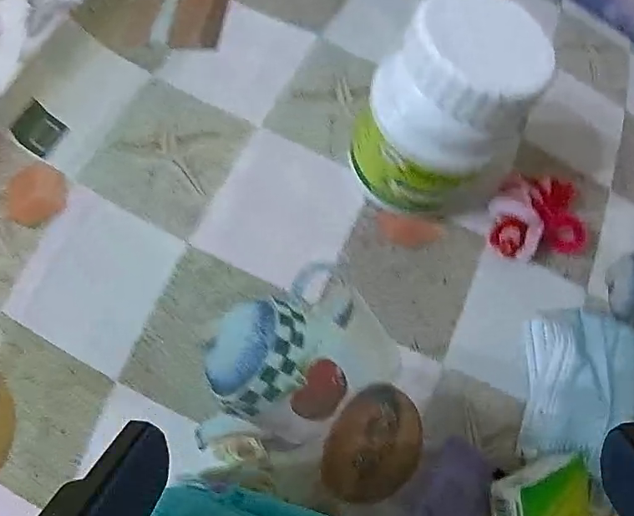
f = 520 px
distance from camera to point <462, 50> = 14.4 cm
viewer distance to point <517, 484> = 16.8 cm
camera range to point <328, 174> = 23.9 cm
